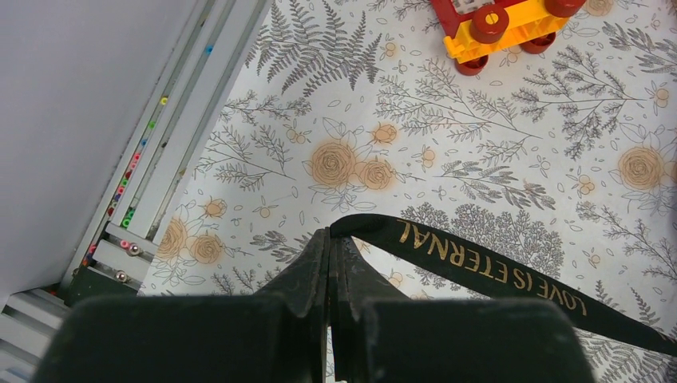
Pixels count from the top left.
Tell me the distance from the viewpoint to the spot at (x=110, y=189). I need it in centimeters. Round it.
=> Looks like 37cm.
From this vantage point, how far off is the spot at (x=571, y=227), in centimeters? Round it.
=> Somewhere near 31cm.
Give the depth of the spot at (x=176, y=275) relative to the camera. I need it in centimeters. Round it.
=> 32cm from the camera.
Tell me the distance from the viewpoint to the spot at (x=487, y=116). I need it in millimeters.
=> It's 315mm away.
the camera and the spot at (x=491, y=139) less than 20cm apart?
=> no
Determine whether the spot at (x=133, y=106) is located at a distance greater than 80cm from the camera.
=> no
